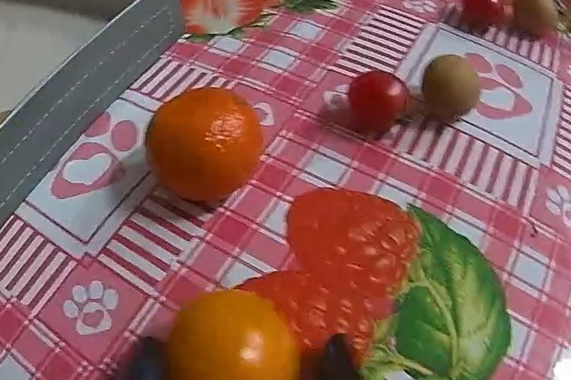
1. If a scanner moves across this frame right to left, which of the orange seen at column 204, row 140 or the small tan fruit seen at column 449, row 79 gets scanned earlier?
the small tan fruit
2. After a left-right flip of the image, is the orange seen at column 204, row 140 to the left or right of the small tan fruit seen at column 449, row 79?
right
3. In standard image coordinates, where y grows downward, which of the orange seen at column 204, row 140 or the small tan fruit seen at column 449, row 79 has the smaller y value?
the small tan fruit
